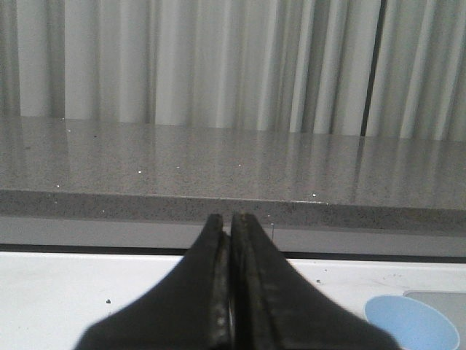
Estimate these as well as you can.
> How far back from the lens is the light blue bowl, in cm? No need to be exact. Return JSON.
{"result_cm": 34}
